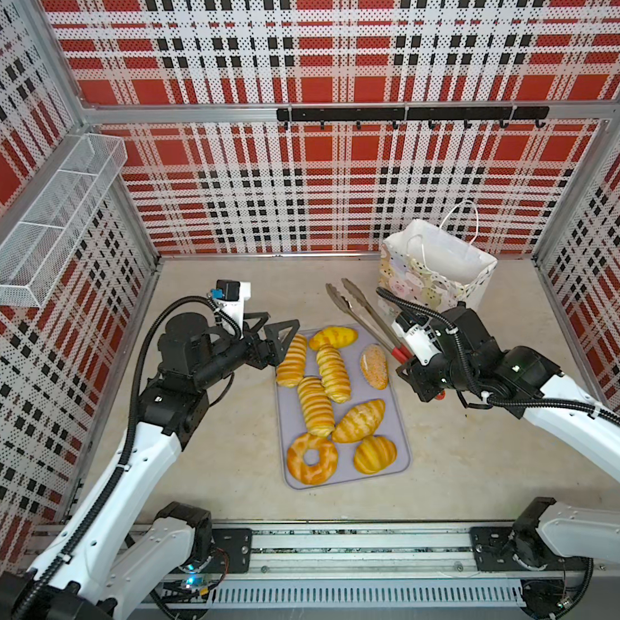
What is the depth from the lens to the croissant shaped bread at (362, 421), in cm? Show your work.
Opposite edges: (341, 442), (383, 400)
Physical size ≈ 12.7 cm
Size in the image = √((383 − 341)² + (442 − 400)²) = 59 px
Focal length ≈ 410 px
Distance from the camera = focal length × physical size / size in the image = 410 × 12.7 / 59 = 88.3 cm
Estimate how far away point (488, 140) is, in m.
0.992
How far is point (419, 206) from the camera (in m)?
1.164
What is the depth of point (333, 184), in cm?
110.1
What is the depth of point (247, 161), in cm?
103.5
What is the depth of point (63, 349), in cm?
86.9
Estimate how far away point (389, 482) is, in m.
0.831
